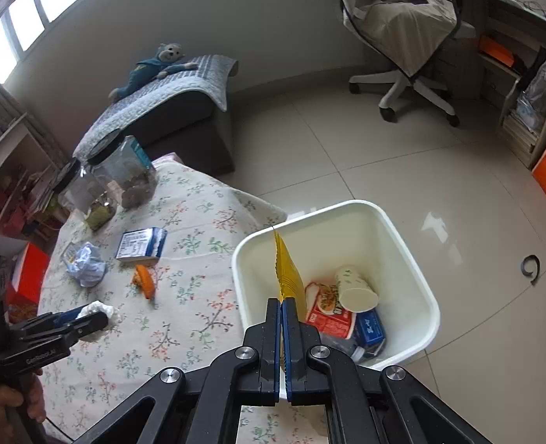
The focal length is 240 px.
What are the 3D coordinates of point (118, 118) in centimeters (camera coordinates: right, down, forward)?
(-50.2, -34.7, 61.3)

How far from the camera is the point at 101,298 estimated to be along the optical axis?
348 mm

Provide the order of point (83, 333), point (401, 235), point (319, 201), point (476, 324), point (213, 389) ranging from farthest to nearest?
point (319, 201), point (401, 235), point (476, 324), point (83, 333), point (213, 389)

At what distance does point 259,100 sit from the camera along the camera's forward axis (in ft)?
4.066

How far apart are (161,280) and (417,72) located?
931mm

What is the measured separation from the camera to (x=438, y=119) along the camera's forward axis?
847 millimetres

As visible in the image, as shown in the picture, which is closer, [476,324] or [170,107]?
[476,324]

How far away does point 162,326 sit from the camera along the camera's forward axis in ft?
0.952

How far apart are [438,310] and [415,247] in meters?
0.373

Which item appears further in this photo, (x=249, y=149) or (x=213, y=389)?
(x=249, y=149)

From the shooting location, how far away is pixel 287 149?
2.910 ft

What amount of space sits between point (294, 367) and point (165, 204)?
0.440 metres

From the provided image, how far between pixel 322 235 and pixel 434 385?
41.5 cm

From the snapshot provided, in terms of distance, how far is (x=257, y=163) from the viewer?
87.6cm

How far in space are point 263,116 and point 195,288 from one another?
39.18 inches

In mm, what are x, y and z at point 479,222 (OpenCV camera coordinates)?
(614, -16, 522)

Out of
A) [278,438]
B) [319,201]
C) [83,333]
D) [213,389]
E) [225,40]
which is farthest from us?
[225,40]

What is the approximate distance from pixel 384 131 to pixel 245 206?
0.704 metres

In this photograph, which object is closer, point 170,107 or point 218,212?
point 218,212

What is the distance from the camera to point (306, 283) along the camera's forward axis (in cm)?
46.9

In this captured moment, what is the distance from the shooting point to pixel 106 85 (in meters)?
0.916

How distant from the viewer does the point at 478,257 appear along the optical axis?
1.535 ft

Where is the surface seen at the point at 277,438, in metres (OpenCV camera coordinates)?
(0.003, 0.241, 0.189)
